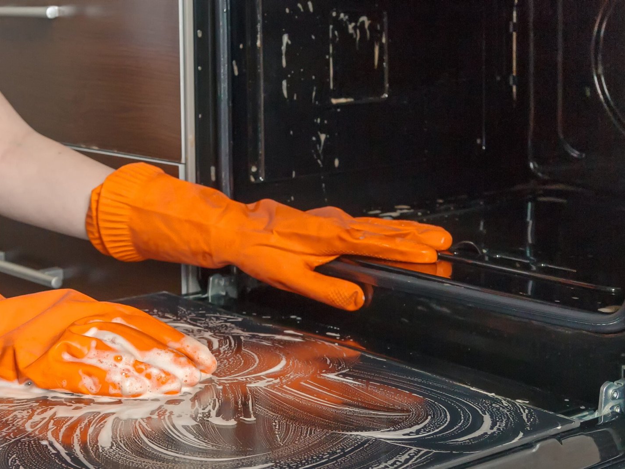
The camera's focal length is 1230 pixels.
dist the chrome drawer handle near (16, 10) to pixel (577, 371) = 0.696 meters
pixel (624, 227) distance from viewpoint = 1.098 meters
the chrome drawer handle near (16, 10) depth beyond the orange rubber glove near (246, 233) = 0.218 meters
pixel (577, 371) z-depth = 0.892 meters
